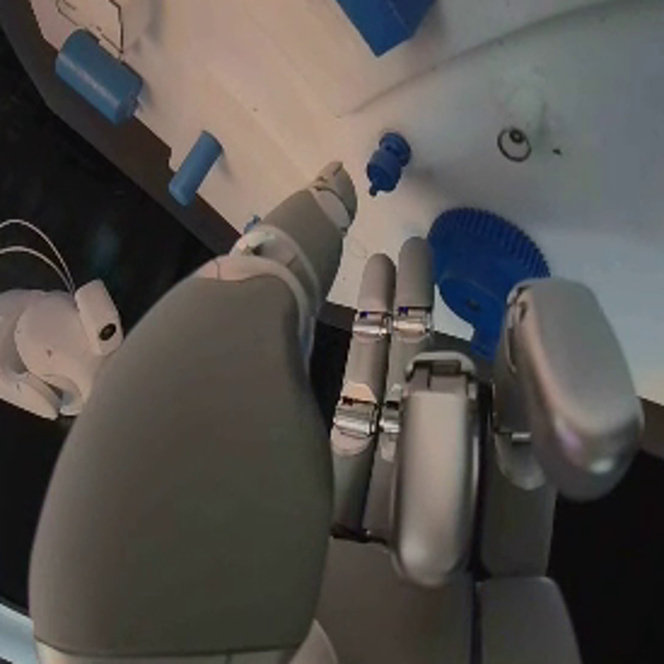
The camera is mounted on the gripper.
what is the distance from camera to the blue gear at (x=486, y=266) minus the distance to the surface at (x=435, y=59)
5.0 centimeters
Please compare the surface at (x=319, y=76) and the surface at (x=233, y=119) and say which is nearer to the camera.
the surface at (x=319, y=76)
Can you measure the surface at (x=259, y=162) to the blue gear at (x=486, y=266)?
14.4 centimeters
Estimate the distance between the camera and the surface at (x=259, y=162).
19.6 centimeters
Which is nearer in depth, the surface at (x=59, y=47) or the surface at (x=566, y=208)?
the surface at (x=566, y=208)
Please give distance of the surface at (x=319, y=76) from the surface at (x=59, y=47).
28.3 centimeters
